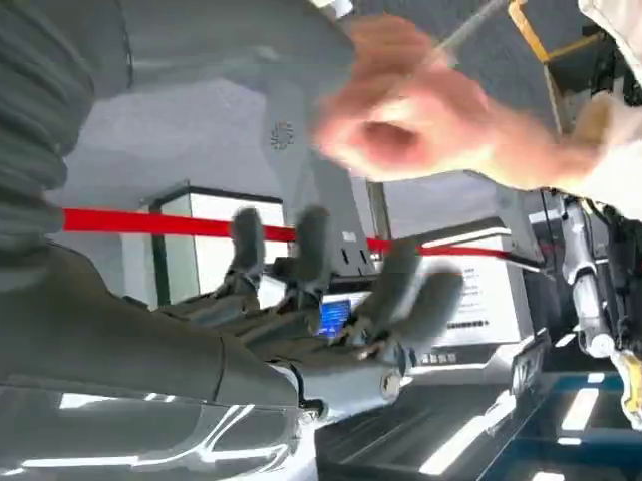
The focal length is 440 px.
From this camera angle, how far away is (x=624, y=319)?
1522 millimetres

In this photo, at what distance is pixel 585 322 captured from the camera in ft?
5.058

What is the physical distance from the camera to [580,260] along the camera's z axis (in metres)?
1.570

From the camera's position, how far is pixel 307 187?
1.358 meters

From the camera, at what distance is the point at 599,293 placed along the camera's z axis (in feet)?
5.014

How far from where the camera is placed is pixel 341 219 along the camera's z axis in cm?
138.0

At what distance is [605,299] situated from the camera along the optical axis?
60.21 inches

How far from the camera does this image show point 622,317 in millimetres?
1521
